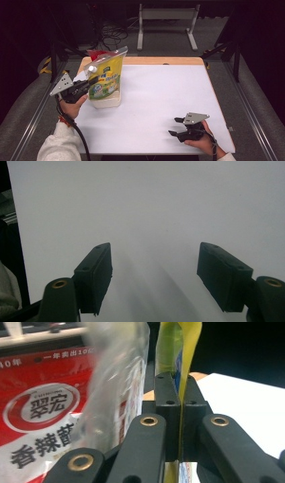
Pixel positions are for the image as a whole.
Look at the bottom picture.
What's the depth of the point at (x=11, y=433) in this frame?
Around 24.4 cm
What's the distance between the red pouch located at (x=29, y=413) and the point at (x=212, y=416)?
Around 23.6 cm
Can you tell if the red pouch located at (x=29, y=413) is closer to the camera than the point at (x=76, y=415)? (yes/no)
Yes
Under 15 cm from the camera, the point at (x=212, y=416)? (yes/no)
Yes
